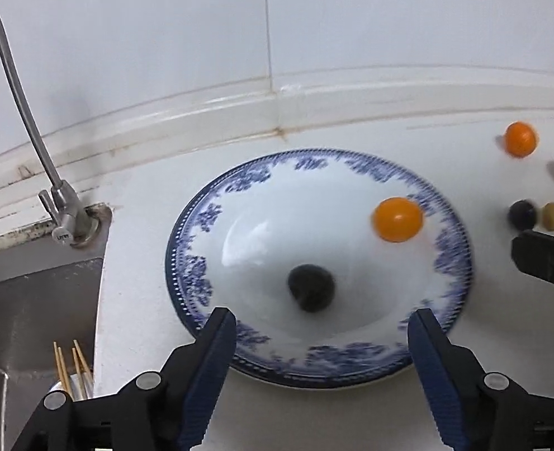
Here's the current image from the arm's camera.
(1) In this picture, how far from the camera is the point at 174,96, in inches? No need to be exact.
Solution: 13 inches
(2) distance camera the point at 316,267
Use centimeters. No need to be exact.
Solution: 21 centimeters
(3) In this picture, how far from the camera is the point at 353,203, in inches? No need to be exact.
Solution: 11 inches
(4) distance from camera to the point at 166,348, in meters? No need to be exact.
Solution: 0.20 meters
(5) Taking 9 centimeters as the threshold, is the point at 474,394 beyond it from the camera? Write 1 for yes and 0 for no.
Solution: 0
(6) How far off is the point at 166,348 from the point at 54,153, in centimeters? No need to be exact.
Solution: 27 centimeters
